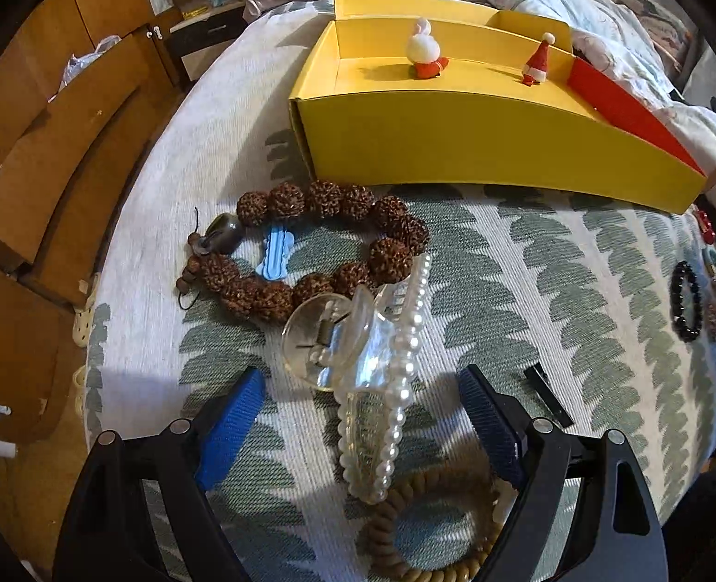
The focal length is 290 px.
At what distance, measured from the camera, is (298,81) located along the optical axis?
10.8 cm

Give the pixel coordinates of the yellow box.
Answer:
(471, 138)

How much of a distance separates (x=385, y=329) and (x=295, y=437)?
0.059 m

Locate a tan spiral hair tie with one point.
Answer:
(429, 522)

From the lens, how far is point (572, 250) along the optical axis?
0.138 meters

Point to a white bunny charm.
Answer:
(422,47)

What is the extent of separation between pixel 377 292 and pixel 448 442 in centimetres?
7.2

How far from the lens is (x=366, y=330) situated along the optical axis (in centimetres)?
8.8

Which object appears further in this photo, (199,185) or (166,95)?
(166,95)

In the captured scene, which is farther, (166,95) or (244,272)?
(166,95)

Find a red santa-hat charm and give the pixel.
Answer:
(535, 59)

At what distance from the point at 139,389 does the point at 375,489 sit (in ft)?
0.410

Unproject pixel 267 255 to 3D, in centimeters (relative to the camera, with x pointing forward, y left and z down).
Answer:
(13.3, 4.3, -1.7)

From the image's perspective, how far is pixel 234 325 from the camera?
0.418 ft

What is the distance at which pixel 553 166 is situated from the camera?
0.120 m

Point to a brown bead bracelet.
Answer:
[308, 244]

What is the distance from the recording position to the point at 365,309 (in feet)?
0.291

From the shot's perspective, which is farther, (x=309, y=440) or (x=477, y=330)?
(x=477, y=330)

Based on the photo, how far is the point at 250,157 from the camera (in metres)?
0.168

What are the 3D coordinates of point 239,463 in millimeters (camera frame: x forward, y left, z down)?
(96, 49, 72)

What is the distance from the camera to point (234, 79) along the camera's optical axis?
0.784ft

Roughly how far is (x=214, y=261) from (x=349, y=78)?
21.9cm

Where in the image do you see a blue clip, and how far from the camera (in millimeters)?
(274, 254), 134 millimeters
